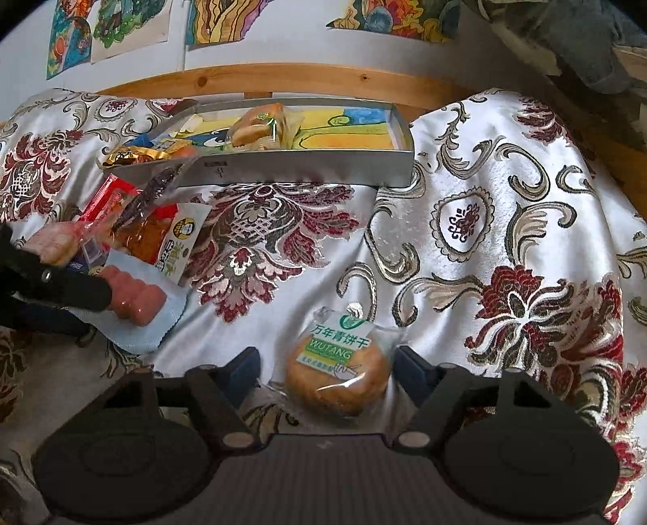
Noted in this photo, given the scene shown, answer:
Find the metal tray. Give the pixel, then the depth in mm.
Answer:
(307,172), 258 mm

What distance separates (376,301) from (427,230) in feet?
0.279

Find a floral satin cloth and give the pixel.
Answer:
[485,226]

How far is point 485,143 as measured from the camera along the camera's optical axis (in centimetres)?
24.8

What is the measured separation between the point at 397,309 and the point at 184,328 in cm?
13.9

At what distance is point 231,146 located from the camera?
0.828 feet

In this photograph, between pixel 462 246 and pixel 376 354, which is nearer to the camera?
pixel 376 354

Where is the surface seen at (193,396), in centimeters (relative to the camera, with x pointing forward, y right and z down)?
(7.2, -3.7, 3.2)

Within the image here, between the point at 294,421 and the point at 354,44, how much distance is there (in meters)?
0.576

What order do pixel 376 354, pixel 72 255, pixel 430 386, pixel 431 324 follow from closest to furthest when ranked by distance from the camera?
pixel 430 386, pixel 376 354, pixel 431 324, pixel 72 255

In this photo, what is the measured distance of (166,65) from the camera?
446mm

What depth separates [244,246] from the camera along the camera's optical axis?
8.54 inches

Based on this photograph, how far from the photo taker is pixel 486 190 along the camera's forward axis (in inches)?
8.37

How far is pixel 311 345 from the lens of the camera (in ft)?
0.431

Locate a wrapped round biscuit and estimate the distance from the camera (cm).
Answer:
[339, 374], 12.0 cm

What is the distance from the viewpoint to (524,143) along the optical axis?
0.694 feet

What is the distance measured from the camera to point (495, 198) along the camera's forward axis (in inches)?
7.82

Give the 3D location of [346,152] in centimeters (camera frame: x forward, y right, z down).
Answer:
(24.0, 1.7, -11.0)

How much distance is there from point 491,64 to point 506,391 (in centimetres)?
60.3

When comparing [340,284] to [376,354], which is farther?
[340,284]
